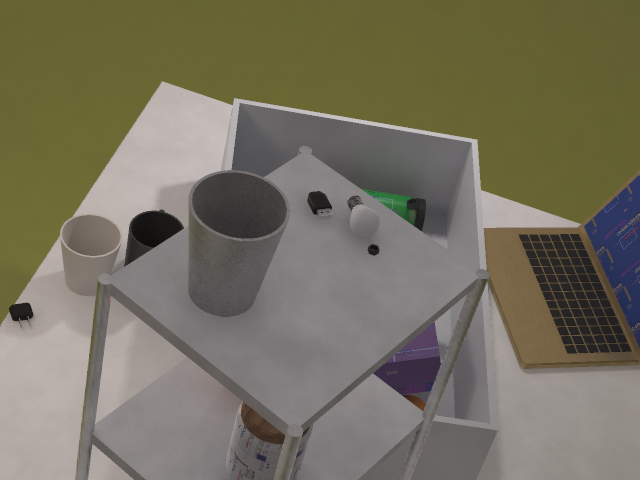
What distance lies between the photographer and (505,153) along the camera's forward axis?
140.04 inches

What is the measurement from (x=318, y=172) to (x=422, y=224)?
3.029ft

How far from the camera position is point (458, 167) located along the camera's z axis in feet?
7.643

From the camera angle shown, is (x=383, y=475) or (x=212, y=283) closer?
(x=212, y=283)

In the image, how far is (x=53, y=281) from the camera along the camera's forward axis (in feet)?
7.010

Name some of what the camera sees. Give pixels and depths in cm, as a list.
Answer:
- cup [88,243]: 214.4 cm
- laptop [572,286]: 232.6 cm

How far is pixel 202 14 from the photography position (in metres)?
3.736

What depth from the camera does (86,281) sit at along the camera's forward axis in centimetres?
209.9

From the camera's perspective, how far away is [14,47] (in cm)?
349.1

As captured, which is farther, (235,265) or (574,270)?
(574,270)

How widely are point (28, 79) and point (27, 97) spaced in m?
0.068

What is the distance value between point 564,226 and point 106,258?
2.723ft

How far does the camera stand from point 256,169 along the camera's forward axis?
2.348 meters

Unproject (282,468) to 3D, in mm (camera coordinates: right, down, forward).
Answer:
(-32, 193, 1197)

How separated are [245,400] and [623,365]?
3.850 ft

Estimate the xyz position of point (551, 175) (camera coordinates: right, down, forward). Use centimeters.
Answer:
(57.7, -16.1, 352.9)

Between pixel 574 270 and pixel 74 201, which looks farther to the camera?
pixel 74 201

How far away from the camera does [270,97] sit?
354.0 cm
